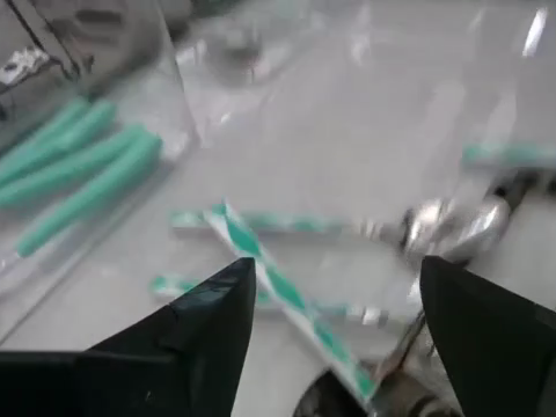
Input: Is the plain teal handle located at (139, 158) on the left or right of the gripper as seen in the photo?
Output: Left.
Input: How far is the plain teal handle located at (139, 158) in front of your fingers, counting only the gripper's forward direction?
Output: About 15.5 centimetres.
